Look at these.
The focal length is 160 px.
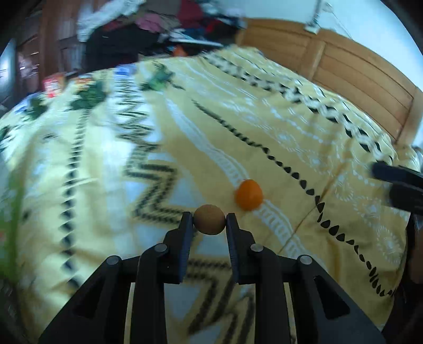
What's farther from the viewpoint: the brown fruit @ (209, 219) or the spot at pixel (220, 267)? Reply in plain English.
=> It's the spot at pixel (220, 267).
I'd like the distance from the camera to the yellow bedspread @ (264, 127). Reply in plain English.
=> It's 0.353 m away.
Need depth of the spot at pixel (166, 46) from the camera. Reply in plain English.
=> The depth is 0.958 m.
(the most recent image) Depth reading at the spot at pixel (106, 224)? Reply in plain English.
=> I'd say 0.148 m.
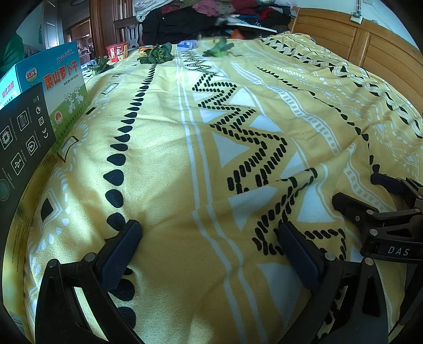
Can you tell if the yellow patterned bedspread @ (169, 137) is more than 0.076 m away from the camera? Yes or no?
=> yes
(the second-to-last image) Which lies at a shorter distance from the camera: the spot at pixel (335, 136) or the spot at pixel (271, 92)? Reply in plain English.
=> The spot at pixel (335, 136) is closest.
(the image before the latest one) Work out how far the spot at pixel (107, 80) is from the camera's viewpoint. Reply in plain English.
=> 0.553 m.
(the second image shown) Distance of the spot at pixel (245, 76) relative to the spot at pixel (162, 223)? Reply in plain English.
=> That's roughly 0.348 m.
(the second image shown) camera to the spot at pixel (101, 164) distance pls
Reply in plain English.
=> That's 0.118 m.
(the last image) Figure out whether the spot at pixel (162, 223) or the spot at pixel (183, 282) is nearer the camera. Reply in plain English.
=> That's the spot at pixel (183, 282).
